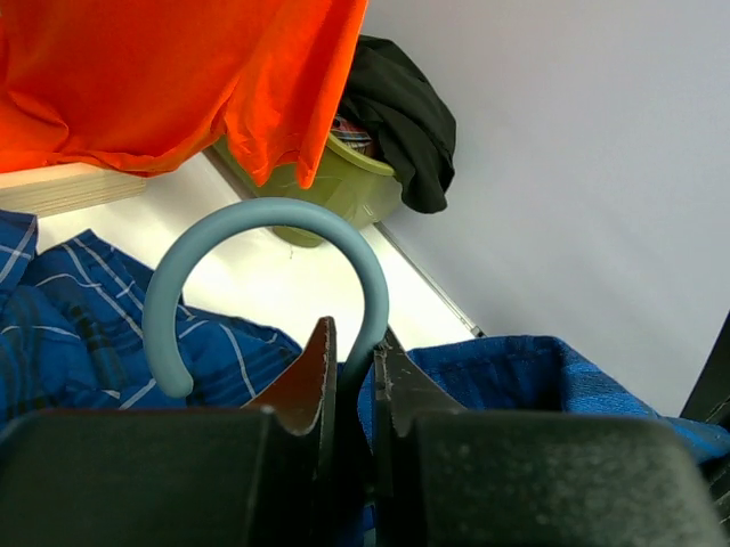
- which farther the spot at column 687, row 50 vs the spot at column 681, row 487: the spot at column 687, row 50
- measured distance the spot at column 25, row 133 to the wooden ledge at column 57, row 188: 0.09 m
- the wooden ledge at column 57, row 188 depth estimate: 0.43 m
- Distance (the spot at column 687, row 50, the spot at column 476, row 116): 0.24 m
